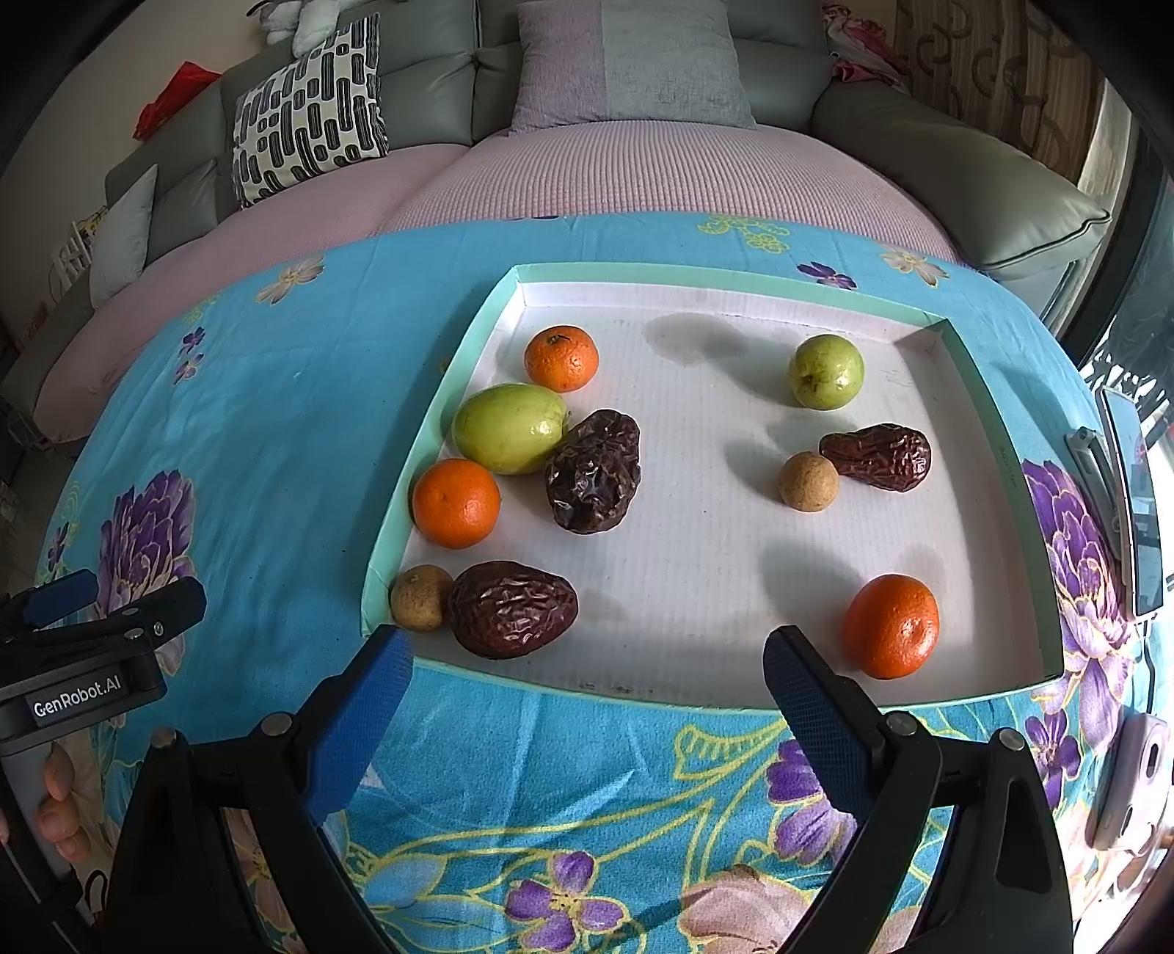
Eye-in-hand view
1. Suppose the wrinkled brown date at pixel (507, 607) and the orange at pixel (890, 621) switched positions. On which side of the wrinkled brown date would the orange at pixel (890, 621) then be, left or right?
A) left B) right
A) left
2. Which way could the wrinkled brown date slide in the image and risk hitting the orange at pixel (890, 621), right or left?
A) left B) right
B) right
